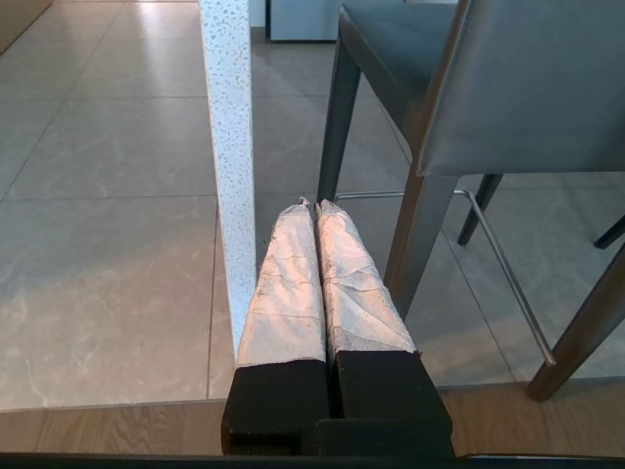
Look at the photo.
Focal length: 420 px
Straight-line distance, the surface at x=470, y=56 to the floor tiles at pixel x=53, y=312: 36.6 in.
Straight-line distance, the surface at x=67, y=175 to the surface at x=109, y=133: 9.7 in.
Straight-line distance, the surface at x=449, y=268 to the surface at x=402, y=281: 23.5 in.
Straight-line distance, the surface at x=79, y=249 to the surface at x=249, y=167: 31.0 in.
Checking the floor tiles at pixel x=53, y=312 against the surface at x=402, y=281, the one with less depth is the surface at x=402, y=281.
